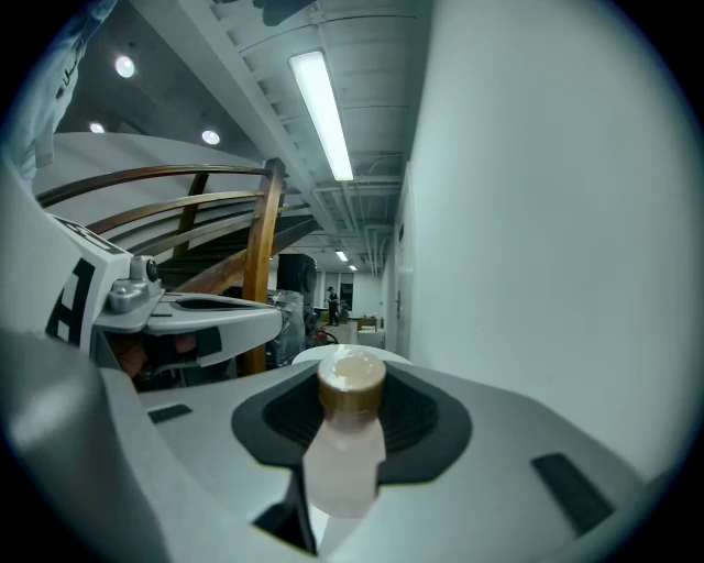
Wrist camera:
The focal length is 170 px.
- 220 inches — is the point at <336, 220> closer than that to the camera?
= yes
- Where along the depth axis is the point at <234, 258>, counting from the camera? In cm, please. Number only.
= 102.9
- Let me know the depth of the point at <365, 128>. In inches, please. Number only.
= 42.0
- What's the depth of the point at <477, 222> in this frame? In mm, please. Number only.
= 347
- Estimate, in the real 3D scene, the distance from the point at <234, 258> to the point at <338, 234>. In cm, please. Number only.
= 221.4
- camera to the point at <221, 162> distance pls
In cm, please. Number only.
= 183.4
